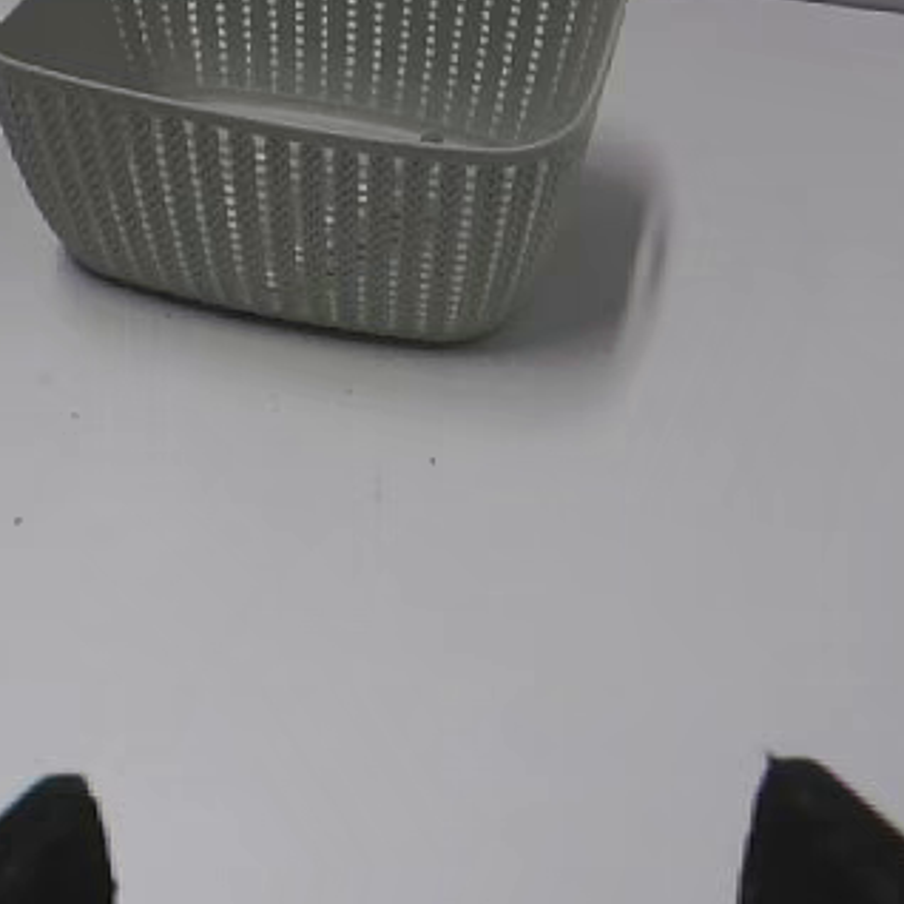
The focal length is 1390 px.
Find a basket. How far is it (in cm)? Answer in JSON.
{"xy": [302, 129], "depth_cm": 41.6}
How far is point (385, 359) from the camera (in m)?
0.487
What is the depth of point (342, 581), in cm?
42.4
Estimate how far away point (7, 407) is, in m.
0.463
